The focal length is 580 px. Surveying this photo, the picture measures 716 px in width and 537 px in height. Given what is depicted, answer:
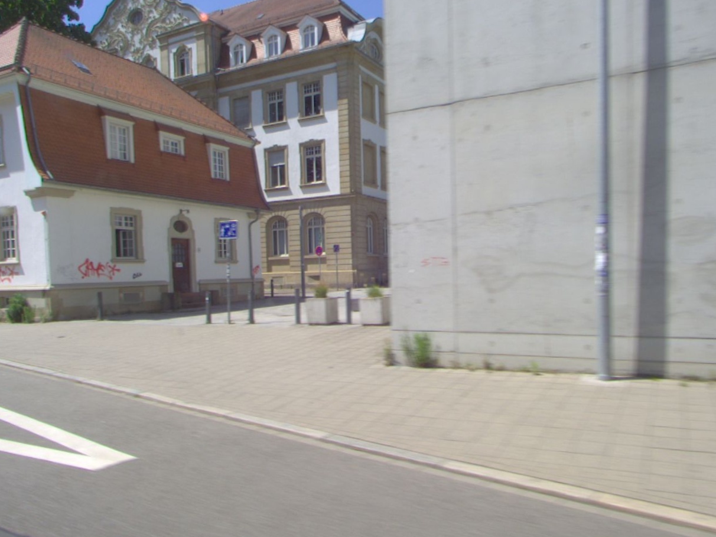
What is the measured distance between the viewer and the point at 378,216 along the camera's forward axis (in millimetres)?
41004

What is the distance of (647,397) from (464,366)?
2.66m

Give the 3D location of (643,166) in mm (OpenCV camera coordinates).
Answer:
(3638, -1245, 7468)

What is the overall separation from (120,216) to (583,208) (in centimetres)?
1863

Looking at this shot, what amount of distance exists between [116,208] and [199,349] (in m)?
11.7

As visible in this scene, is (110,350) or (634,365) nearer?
(634,365)

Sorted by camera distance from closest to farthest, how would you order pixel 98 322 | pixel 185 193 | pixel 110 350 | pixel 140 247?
pixel 110 350, pixel 98 322, pixel 140 247, pixel 185 193

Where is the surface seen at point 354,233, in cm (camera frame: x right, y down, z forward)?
(-25, -222, 3818)

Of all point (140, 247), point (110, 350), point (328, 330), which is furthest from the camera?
point (140, 247)

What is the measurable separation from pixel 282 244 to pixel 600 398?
1423 inches

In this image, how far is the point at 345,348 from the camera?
1118cm

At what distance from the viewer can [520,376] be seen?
26.3 ft

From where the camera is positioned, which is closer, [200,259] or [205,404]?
[205,404]

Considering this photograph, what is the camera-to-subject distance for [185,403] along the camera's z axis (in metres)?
7.61

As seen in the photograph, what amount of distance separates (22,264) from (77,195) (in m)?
2.95

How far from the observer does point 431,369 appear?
8761 mm

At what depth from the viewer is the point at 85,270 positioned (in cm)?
2046

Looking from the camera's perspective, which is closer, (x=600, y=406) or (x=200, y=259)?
(x=600, y=406)

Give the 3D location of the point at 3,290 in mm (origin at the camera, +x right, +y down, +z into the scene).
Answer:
(-12489, 755, 20405)

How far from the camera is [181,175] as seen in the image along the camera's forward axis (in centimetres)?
2481

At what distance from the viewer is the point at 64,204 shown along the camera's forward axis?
1977cm

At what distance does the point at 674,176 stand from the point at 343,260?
103 ft

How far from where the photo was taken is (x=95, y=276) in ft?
68.1
